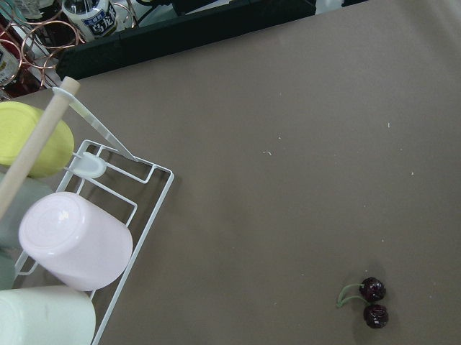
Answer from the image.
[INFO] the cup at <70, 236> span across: 6.3 cm.
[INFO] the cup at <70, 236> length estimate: 9.8 cm.
